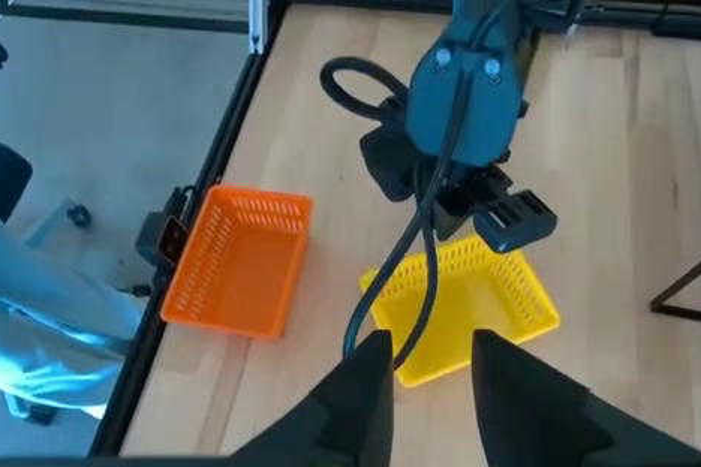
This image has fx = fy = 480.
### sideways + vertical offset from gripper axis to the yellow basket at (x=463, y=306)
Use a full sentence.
To line the gripper up with the yellow basket at (x=463, y=306) in its own frame, it should move 77 millimetres to the right and 156 millimetres down.

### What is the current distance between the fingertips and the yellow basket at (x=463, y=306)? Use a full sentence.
The gap between the jaw tips and the yellow basket at (x=463, y=306) is about 395 millimetres.

